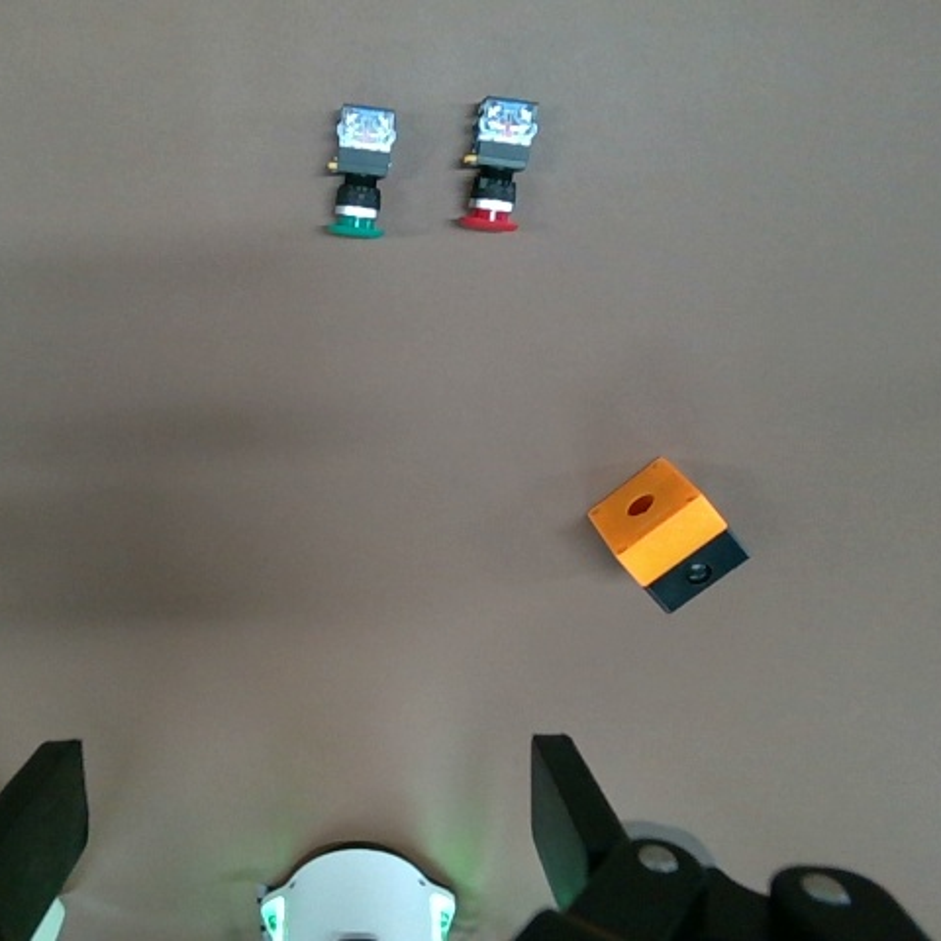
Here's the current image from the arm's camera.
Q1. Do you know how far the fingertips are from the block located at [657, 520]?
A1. 42.4 cm

